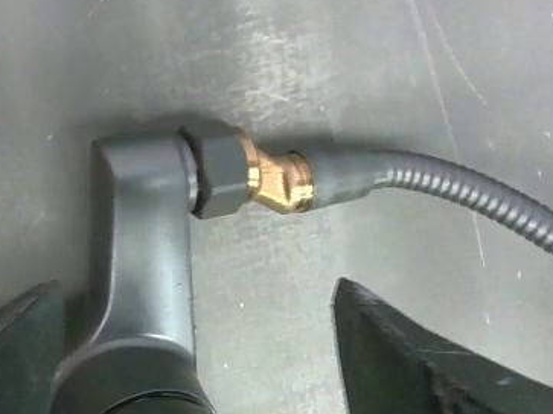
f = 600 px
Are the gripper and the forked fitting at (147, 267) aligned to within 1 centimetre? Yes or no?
no
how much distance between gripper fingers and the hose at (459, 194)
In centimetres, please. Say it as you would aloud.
twelve centimetres
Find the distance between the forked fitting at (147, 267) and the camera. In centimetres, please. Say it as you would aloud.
eighteen centimetres
